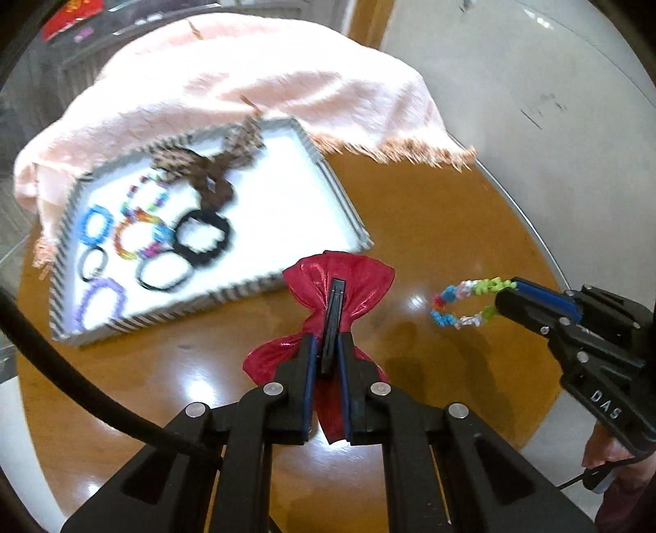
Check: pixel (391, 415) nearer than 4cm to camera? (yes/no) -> No
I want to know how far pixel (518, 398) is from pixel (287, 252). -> 326mm
